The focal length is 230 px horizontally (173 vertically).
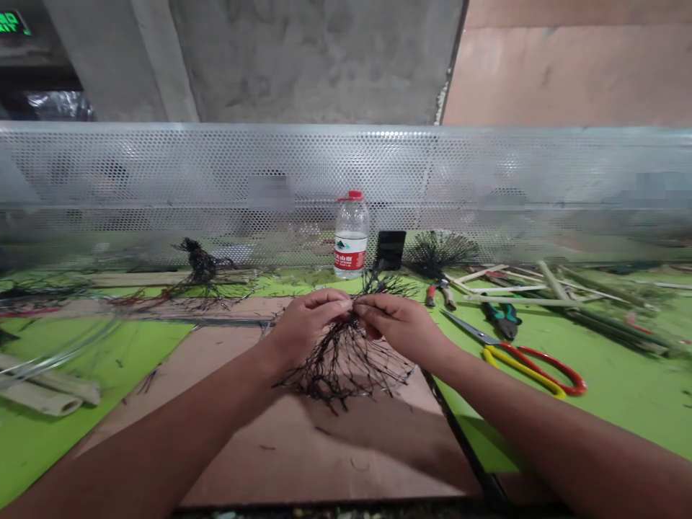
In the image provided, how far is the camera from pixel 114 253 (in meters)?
0.844

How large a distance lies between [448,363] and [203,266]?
0.588 metres

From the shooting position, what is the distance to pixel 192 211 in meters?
1.171

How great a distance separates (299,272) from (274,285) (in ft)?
0.383

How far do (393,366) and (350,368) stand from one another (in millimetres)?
67

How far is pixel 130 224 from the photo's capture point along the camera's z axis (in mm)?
1269

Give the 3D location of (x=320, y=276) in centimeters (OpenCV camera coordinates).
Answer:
(-8.0, 7.1, 69.9)

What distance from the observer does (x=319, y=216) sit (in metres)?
1.074

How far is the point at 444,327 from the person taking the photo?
0.458m

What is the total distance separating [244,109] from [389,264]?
7.337 ft

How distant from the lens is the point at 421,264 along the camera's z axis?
71.8cm

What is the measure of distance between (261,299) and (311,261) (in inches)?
11.83

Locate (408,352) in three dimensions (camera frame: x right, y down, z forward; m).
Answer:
(0.067, 0.134, 0.249)

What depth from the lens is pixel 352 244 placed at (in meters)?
0.619

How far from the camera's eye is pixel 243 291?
58.8 centimetres

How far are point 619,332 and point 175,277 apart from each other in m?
1.066

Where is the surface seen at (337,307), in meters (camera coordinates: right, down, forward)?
(-0.011, 0.075, 0.268)

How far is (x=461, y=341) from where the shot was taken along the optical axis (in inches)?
16.58
